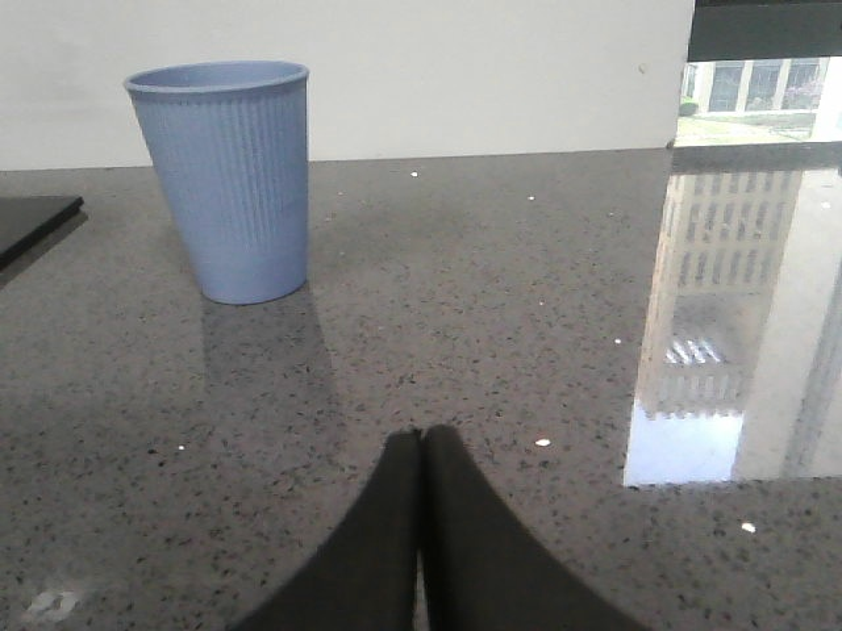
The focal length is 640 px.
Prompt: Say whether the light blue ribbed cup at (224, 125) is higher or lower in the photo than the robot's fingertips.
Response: In the photo, the light blue ribbed cup at (224, 125) appears higher than the robot's fingertips.

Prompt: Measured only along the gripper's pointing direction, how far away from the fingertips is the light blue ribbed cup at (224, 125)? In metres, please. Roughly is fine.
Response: Approx. 0.18 metres.

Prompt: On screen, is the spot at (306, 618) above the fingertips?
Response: No.

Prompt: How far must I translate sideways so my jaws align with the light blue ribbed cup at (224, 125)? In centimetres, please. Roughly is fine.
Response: Just about 8 centimetres to the left.

